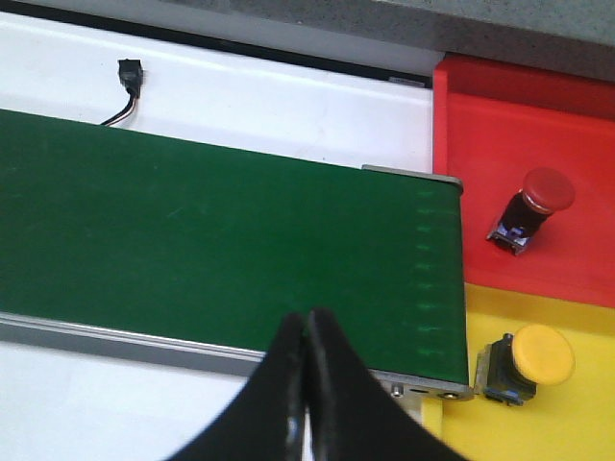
Prompt: closest to cam between the point at (x=453, y=354) and the point at (x=299, y=67)? Reply in plain English.
Response: The nearer one is the point at (x=453, y=354).

Prompt: closest to cam between the point at (x=432, y=21) and the point at (x=523, y=353)? Reply in plain English.
Response: The nearer one is the point at (x=523, y=353).

Prompt: Tell me the distance from the viewpoint to the point at (x=332, y=256). I need it in mm. Reply in plain English.
Response: The depth is 320 millimeters.

Prompt: Quick one: depth of the point at (x=56, y=170)? I need it in mm. Reply in plain English.
Response: Somewhere near 332 millimeters.

Prompt: I'm wondering how far the point at (x=432, y=21) is from the point at (x=523, y=353). I need it in mm. Reply in plain English.
Response: I get 297 millimeters.

Prompt: What's the camera's distance to the point at (x=395, y=299)? I need it in mm. Reply in plain English.
Response: Somewhere near 309 millimeters.

Prompt: Using depth, how far is the point at (x=299, y=67) from the point at (x=56, y=170)? I need it in mm. Reply in plain English.
Response: roughly 272 millimeters

Prompt: Distance from the point at (x=453, y=354) to the point at (x=332, y=256)? I need it in mm. Reply in plain English.
Response: roughly 97 millimeters

